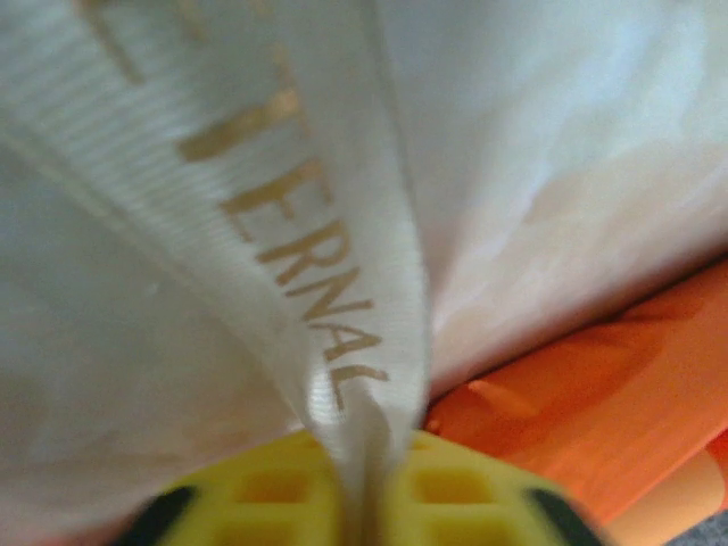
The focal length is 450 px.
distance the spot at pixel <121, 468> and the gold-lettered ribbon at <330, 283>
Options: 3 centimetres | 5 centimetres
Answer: 5 centimetres
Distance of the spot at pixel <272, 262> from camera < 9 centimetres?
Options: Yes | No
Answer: Yes
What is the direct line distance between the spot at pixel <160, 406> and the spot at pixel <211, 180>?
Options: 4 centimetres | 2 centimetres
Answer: 4 centimetres
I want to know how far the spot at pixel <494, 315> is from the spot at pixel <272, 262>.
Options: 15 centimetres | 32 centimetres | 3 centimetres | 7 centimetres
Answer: 7 centimetres
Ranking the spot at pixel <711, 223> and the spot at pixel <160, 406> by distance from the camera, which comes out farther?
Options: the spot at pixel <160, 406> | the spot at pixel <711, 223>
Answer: the spot at pixel <711, 223>
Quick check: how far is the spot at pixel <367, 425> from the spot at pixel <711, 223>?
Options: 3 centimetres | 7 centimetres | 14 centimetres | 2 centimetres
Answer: 14 centimetres
